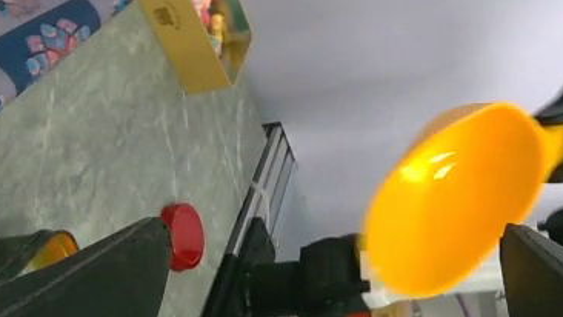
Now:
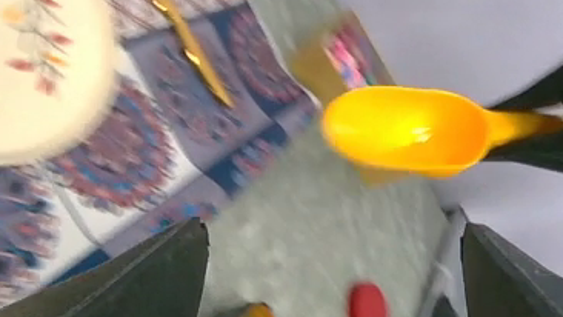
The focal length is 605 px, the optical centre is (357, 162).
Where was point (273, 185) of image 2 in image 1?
[75, 78]
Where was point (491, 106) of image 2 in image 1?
moved
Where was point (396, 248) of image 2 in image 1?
[213, 164]
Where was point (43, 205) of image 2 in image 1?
out of view
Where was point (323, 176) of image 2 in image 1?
[138, 73]
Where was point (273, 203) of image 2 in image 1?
[74, 101]
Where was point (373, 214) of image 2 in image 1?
[191, 124]
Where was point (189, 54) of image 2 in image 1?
out of view
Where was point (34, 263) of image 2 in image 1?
out of view
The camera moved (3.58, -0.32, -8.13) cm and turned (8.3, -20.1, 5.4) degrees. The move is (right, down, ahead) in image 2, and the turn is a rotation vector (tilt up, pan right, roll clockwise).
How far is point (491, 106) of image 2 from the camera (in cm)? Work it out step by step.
Same point in image 1: it moved, so can't triangulate
Estimated depth ≈ 41.5 cm
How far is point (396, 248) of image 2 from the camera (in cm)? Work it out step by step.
Same point in image 1: (213, 164)
Lens distortion: small
Corrected for the turn = (213, 164) rotated by (-8.3, 20.1, -5.4) degrees = (433, 256)
Disparity in x = 433 − 396 = 37 px
Pixels from centre = 433 − 357 = 76 px
Depth = (focal length × move right − pixels from centre × move ahead) ÷ disparity = (605 × 3.58 − 76 × (-8.13)) ÷ 37 = (2165.9 − (-617.88)) ÷ 37 = 2783.78 ÷ 37 = 75.2 cm
